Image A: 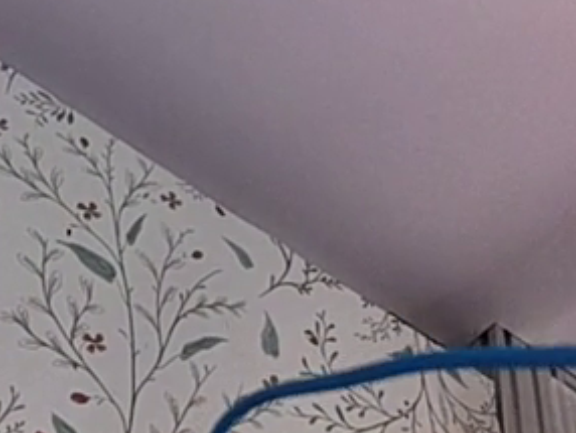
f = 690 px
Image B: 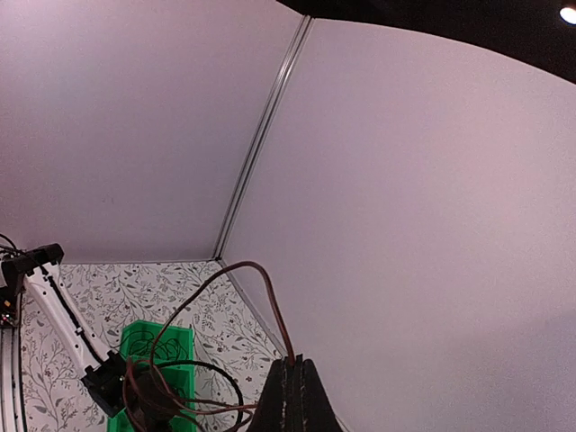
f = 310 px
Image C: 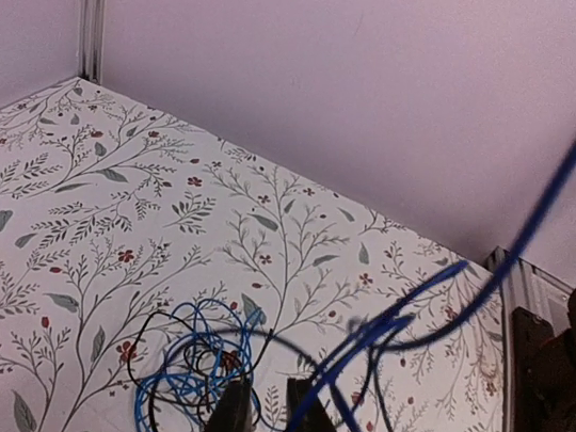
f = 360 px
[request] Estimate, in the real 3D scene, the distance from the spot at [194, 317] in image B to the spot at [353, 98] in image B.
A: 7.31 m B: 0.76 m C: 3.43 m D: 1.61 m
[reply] B: 0.76 m
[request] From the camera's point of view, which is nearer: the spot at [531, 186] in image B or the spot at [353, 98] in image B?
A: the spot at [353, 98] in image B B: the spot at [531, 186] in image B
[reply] B: the spot at [531, 186] in image B
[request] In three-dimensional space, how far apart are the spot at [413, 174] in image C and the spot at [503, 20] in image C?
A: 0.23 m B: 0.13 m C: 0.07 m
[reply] A: 0.23 m
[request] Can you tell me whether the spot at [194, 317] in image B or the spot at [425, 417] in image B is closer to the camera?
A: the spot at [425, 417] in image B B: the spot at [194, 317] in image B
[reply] A: the spot at [425, 417] in image B
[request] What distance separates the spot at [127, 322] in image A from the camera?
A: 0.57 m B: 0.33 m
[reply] B: 0.33 m
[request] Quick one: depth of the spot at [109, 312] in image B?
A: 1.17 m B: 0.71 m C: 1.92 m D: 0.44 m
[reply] B: 0.71 m
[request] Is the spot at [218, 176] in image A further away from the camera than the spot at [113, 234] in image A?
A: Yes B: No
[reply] A: Yes
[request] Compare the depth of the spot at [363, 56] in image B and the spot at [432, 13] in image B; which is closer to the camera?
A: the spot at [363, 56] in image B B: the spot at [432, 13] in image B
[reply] A: the spot at [363, 56] in image B
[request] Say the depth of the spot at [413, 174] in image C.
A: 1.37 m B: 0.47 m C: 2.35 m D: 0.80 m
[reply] B: 0.47 m
